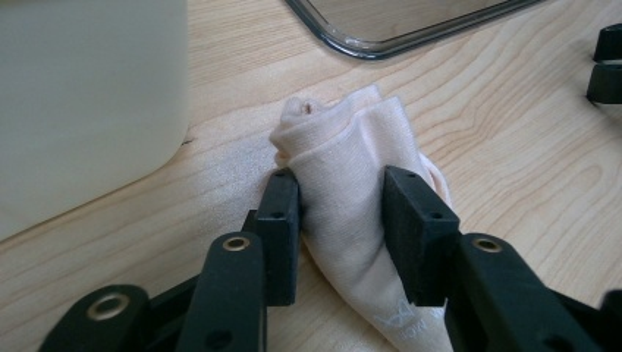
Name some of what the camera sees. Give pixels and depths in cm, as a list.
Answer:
- pale peach rolled cloth (351, 182): 9.1 cm

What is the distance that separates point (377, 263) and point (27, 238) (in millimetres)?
102

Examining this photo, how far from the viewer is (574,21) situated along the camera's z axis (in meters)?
0.250

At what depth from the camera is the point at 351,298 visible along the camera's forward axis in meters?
0.091

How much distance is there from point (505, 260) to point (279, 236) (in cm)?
4.7

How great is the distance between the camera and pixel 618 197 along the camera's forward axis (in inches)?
6.67

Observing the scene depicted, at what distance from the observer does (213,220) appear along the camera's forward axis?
0.354ft

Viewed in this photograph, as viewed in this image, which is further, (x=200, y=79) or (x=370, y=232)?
(x=200, y=79)

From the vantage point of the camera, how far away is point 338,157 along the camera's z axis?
0.090 metres

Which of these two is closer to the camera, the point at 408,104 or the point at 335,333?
the point at 335,333

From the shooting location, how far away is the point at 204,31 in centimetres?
14.4

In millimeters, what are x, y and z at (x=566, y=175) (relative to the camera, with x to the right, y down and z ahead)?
(136, 0, 166)

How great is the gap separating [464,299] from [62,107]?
90 mm

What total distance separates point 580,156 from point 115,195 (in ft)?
0.749

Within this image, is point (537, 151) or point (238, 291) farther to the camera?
point (537, 151)

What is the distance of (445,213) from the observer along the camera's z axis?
2.86 inches

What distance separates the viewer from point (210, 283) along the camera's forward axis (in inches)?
2.25

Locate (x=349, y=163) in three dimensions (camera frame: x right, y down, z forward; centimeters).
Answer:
(1.1, -0.3, 9.1)
